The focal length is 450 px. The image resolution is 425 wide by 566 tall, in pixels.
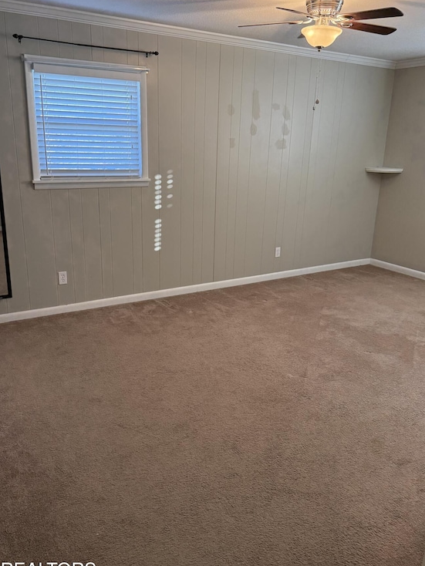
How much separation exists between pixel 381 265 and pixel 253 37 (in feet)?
10.9

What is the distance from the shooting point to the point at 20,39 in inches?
134

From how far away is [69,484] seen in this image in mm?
2112

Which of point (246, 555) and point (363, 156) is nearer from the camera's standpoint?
point (246, 555)

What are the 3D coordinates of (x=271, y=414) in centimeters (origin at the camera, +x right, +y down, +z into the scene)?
(35, 77, 270)

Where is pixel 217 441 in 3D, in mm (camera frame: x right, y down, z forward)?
(28, 842, 2440)

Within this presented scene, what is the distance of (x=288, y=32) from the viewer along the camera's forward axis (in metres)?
4.03

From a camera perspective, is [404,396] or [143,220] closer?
[404,396]

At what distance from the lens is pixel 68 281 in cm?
409

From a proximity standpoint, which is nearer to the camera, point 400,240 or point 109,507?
point 109,507

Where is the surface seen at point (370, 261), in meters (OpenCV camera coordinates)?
(2.15, -0.29, 6.21)

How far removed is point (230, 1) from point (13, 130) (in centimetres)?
192

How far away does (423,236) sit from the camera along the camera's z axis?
5.52 meters

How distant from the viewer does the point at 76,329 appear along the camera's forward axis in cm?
378

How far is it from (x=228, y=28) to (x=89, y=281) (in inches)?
102

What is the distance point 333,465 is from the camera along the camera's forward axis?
2.30 m

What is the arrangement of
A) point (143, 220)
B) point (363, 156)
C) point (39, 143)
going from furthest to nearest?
point (363, 156) > point (143, 220) > point (39, 143)

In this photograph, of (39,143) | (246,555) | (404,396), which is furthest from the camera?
(39,143)

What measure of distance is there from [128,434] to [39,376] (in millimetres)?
923

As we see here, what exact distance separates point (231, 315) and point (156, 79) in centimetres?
225

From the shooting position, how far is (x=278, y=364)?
10.8 ft

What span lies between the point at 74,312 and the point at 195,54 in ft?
8.69

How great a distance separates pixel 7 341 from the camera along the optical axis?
11.6 feet
